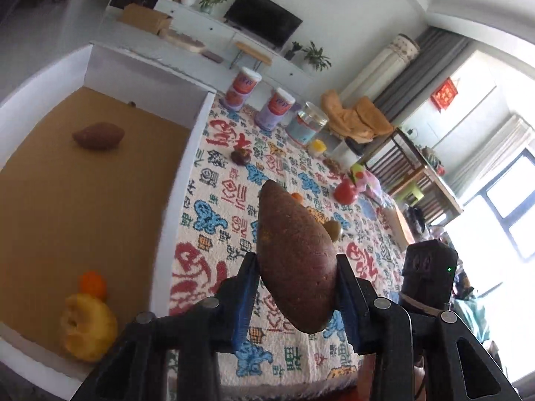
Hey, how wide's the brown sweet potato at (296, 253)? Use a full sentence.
The real width of the brown sweet potato at (296, 253) is roughly 38 mm.

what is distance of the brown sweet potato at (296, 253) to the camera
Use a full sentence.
The brown sweet potato at (296, 253) is at a depth of 101 mm.

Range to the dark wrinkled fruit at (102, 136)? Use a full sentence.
The estimated depth of the dark wrinkled fruit at (102, 136) from the camera is 246 mm.

